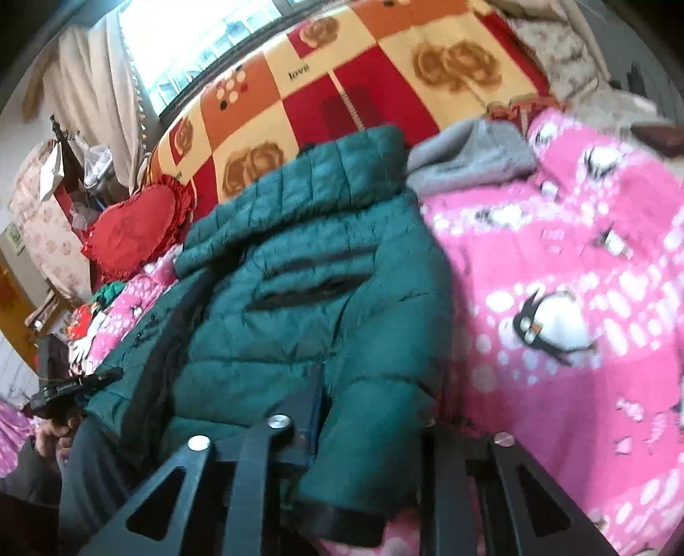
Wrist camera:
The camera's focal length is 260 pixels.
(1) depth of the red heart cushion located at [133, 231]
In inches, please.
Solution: About 25 inches
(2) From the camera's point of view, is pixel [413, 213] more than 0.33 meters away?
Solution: No
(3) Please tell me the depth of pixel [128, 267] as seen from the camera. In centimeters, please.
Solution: About 61 centimeters
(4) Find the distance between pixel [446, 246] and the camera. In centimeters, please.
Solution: About 21 centimeters
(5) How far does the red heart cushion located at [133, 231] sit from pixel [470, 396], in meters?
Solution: About 0.94 meters
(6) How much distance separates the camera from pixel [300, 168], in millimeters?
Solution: About 365 millimeters
